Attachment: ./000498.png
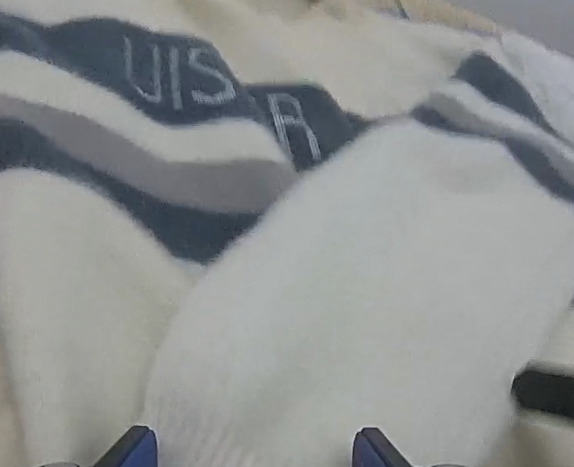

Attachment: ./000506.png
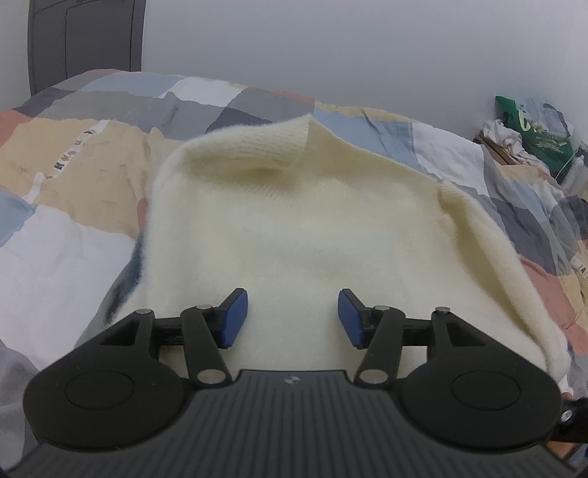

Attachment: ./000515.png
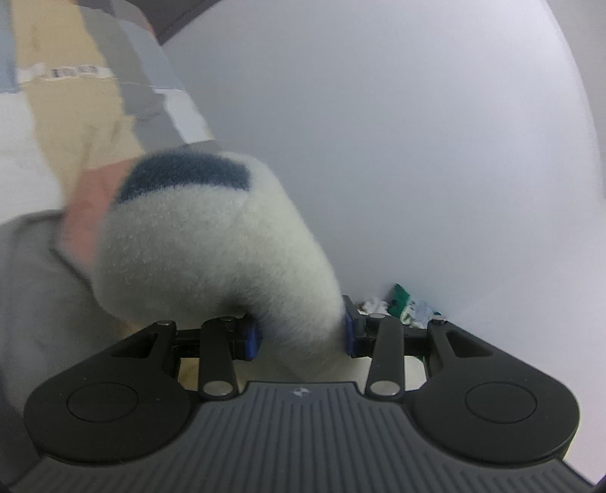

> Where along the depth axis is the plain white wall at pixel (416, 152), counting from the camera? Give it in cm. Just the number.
113.0
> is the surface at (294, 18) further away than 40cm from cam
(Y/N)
Y
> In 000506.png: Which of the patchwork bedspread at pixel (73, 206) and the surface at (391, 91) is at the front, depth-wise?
patchwork bedspread at pixel (73, 206)
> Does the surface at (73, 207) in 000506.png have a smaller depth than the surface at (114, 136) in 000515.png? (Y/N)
Y
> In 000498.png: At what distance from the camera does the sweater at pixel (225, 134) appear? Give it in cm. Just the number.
28.9
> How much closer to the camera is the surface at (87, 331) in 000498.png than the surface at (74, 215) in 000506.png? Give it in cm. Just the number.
7.8
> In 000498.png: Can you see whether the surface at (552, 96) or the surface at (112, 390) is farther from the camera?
surface at (552, 96)
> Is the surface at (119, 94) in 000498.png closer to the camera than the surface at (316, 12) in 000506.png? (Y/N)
Y
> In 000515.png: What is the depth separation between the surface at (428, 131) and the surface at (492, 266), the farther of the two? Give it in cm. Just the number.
23.1
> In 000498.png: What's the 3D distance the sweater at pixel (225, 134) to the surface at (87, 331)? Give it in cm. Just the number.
14.3
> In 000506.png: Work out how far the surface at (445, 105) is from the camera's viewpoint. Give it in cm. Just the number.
97.0
